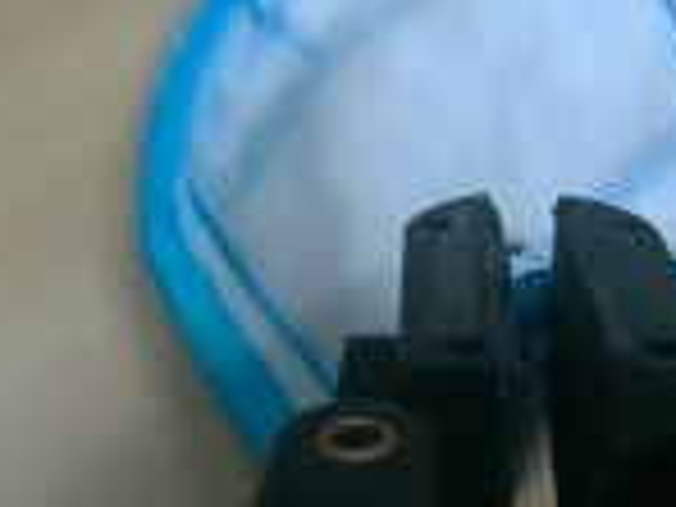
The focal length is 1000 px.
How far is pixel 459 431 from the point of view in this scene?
75 mm

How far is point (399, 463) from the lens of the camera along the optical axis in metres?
0.07

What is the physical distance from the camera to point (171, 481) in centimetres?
13.1

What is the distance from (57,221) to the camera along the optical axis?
150 millimetres

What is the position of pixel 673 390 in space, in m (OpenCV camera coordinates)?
(0.025, 0.010, 0.070)

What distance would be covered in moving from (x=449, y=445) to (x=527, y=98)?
3.49 inches

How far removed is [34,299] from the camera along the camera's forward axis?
144 millimetres

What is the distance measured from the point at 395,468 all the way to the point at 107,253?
9.2 centimetres

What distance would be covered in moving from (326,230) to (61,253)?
0.04 meters

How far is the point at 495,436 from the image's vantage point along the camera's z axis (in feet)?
0.25

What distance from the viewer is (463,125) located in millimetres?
148

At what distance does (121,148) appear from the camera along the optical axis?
0.519 feet

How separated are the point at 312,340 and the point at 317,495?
0.223 ft

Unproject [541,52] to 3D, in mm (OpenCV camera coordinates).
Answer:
(33, -33, 160)

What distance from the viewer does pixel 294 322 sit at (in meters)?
0.13

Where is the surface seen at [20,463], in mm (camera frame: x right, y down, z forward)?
(-40, 27, 131)
